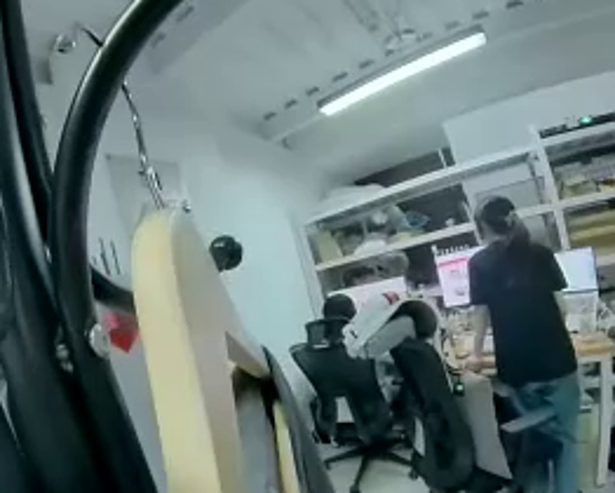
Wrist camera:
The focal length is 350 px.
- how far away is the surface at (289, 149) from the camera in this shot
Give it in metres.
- 3.60 m
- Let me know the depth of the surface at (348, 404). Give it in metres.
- 1.91 m
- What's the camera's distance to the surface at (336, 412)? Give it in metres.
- 1.96 m
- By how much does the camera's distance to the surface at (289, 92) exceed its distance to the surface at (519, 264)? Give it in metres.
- 1.47 m
